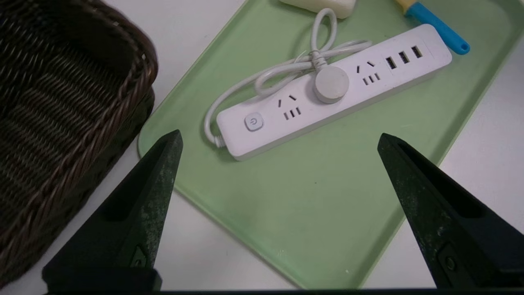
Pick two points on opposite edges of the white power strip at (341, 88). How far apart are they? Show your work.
True size ≈ 23.6 cm
Edge pixels: (223, 139), (444, 44)
Size in pixels = √((444 - 223)² + (139 - 44)²) = 241 px
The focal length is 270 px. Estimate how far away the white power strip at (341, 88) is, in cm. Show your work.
Depth = focal length × true size / size in pixels = 270 × 23.6 / 241 = 26.4 cm
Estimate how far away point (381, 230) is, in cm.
25.8
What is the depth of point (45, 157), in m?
0.278
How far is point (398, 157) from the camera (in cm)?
10.5
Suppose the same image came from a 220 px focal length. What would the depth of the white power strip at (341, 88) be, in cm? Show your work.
Depth = focal length × true size / size in pixels = 220 × 23.6 / 241 = 21.5 cm
